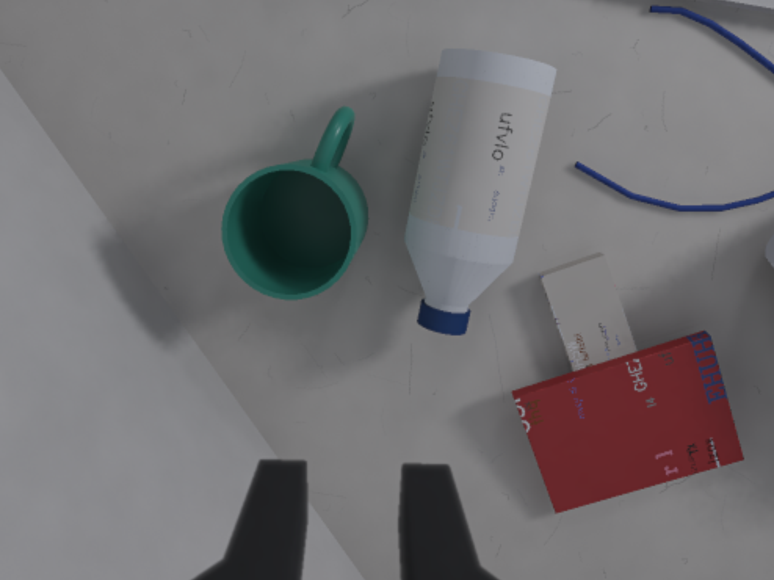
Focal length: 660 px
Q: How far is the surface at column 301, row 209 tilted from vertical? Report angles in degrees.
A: 90°
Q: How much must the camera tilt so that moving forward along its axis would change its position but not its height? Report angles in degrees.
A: 76°
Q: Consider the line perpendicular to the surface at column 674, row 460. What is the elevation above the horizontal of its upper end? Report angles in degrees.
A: 82°
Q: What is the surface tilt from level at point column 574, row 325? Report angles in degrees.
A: 0°
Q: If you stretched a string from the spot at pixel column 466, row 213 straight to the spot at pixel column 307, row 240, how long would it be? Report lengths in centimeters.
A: 12 centimetres
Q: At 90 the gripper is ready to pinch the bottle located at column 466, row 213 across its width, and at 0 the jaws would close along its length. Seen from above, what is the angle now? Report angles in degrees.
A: 81°
